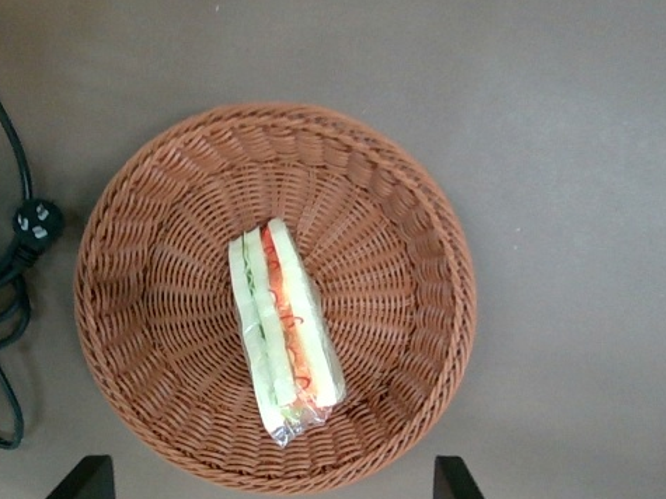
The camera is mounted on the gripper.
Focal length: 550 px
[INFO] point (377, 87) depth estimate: 42.2 cm.
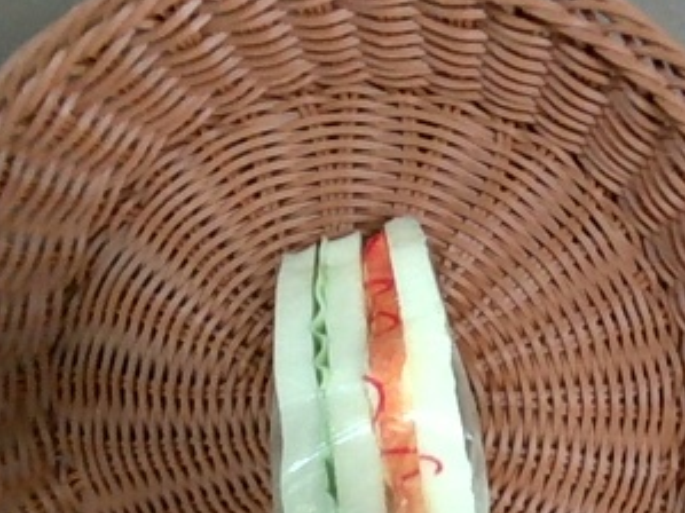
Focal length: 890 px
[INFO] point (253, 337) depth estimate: 30.2 cm.
